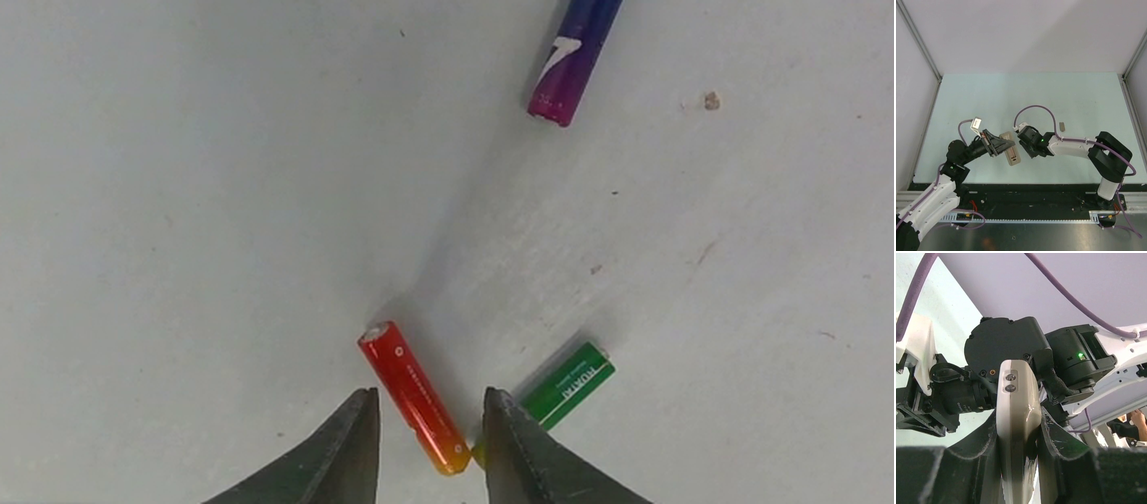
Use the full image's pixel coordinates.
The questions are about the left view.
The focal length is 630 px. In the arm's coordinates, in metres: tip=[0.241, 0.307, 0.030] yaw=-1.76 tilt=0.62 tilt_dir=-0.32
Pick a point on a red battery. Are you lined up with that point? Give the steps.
Red battery: at (413, 397)
Spot straight below the gripper: (426, 390)
Error right in the image ~ -0.004 m
Error up in the image ~ -0.002 m
Image right, in the arm's axes = (cos(yaw), sin(yaw)) = (cos(-1.76), sin(-1.76)) = (-0.188, -0.982)
Image up, in the arm's axes = (-sin(yaw), cos(yaw)) = (0.982, -0.188)
Move = error right * image right + error up * image up = -0.004 * (-0.188, -0.982) + (-0.002) * (0.982, -0.188) = (-0.001, 0.004) m
New position = tip + move = (0.241, 0.307) + (-0.001, 0.004) = (0.240, 0.311) m
Length of the move = sqrt((-0.001)**2 + 0.004**2) = 0.004 m
Lined up (within 0.02 m)? 0.004 < 0.02, so yes
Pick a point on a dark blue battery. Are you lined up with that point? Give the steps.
Dark blue battery: at (589, 19)
Spot straight below the gripper: (426, 390)
Error right in the image ~ 0.035 m
Error up in the image ~ 0.084 m
Image right, in the arm's axes = (cos(yaw), sin(yaw)) = (cos(-1.76), sin(-1.76)) = (-0.188, -0.982)
Image up, in the arm's axes = (-sin(yaw), cos(yaw)) = (0.982, -0.188)
Move = error right * image right + error up * image up = 0.035 * (-0.188, -0.982) + 0.084 * (0.982, -0.188) = (0.076, -0.050) m
New position = tip + move = (0.241, 0.307) + (0.076, -0.050) = (0.317, 0.257) m
Length of the move = sqrt(0.076**2 + (-0.050)**2) = 0.091 m
Lined up (within 0.02 m)? 0.091 >= 0.02, so no
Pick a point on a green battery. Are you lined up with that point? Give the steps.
Green battery: at (567, 388)
Spot straight below the gripper: (426, 390)
Error right in the image ~ 0.036 m
Error up in the image ~ -0.001 m
Image right, in the arm's axes = (cos(yaw), sin(yaw)) = (cos(-1.76), sin(-1.76)) = (-0.188, -0.982)
Image up, in the arm's axes = (-sin(yaw), cos(yaw)) = (0.982, -0.188)
Move = error right * image right + error up * image up = 0.036 * (-0.188, -0.982) + (-0.001) * (0.982, -0.188) = (-0.008, -0.035) m
New position = tip + move = (0.241, 0.307) + (-0.008, -0.035) = (0.233, 0.272) m
Length of the move = sqrt((-0.008)**2 + (-0.035)**2) = 0.036 m
Lined up (within 0.02 m)? 0.036 >= 0.02, so no
